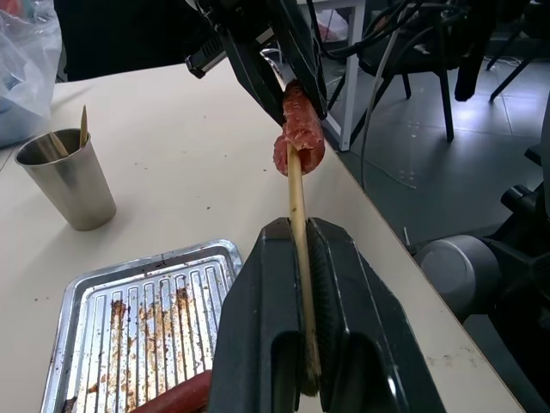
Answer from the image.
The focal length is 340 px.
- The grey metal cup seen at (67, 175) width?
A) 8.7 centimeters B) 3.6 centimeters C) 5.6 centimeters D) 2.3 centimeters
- C) 5.6 centimeters
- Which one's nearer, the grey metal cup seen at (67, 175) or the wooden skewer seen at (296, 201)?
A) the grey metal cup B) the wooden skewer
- B) the wooden skewer
